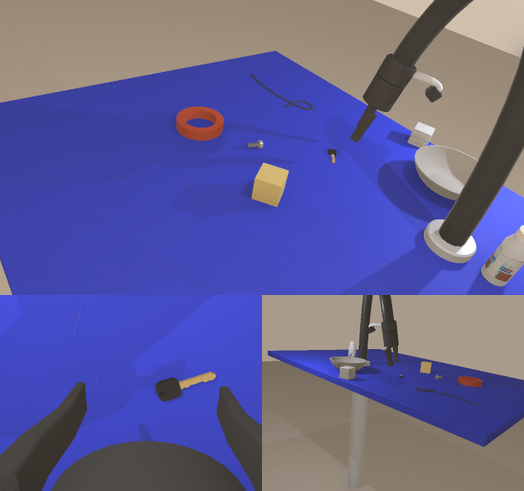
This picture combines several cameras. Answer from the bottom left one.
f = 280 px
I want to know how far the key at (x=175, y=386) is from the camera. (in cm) Close to 23.4 cm.
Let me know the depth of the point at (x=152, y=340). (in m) Depth: 0.210 m.
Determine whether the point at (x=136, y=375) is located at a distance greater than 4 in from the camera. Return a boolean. True
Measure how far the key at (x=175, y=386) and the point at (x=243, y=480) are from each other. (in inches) Approximately 6.9 in.
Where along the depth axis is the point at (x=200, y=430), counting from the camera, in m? 0.275 m, roughly.
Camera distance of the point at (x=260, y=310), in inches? I'd say 7.8 in.
